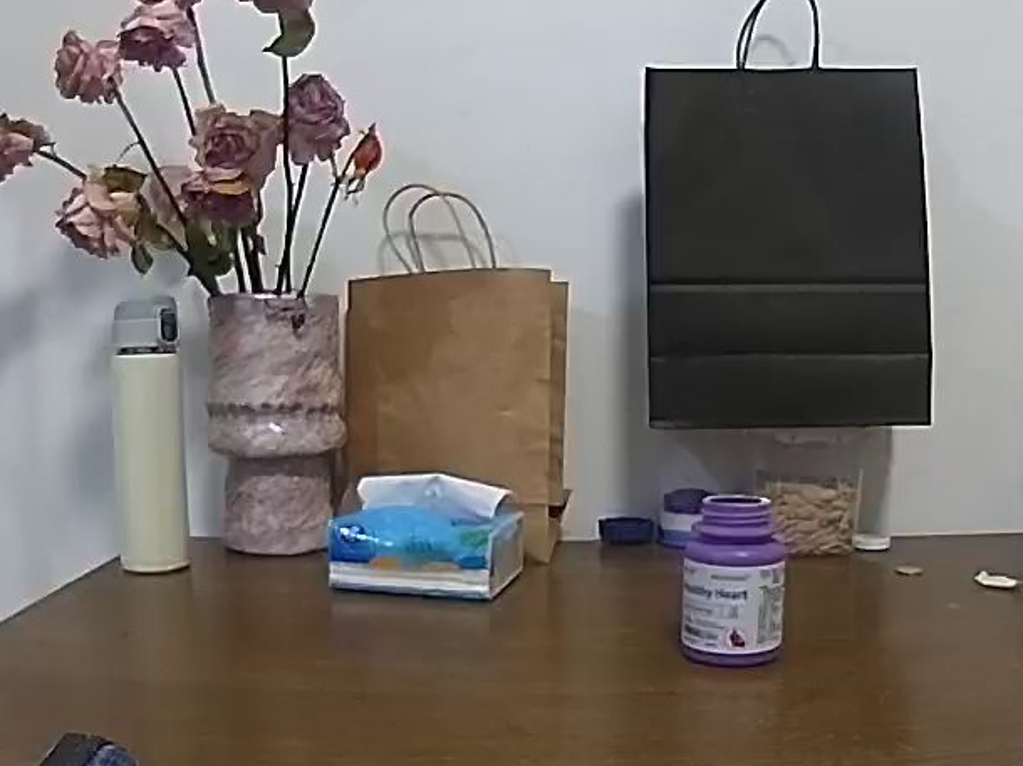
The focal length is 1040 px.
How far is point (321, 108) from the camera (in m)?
0.81
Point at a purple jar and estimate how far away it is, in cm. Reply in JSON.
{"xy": [737, 567], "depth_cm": 61.5}
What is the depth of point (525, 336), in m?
0.94
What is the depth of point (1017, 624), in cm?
69.3
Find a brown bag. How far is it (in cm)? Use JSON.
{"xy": [448, 356], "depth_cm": 94.3}
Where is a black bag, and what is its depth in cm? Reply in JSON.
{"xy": [784, 181], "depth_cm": 87.7}
